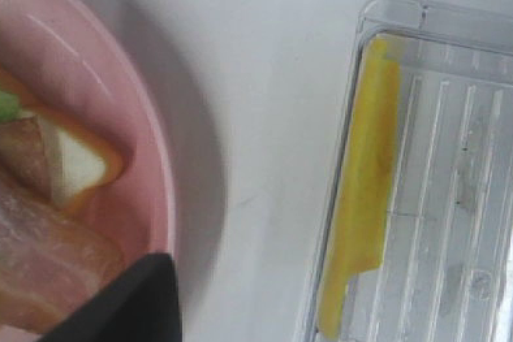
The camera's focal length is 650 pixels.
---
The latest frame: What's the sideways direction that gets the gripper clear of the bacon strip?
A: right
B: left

A

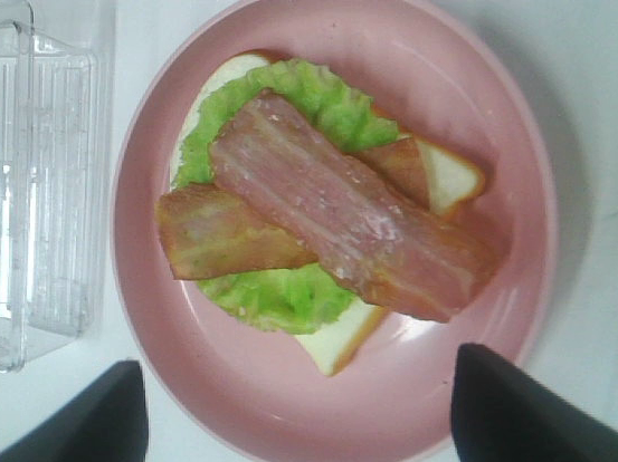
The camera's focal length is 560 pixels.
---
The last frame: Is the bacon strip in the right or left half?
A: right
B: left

A

